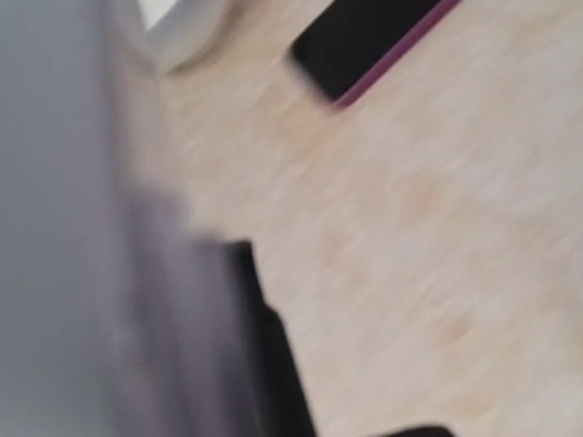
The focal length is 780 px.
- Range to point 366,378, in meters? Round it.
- 0.35 m
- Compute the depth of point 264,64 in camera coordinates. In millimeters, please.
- 495 mm
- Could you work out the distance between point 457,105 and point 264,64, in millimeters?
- 152 mm
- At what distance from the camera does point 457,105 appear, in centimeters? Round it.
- 39 cm
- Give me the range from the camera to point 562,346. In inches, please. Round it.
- 12 in
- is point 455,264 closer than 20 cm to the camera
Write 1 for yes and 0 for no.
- 0
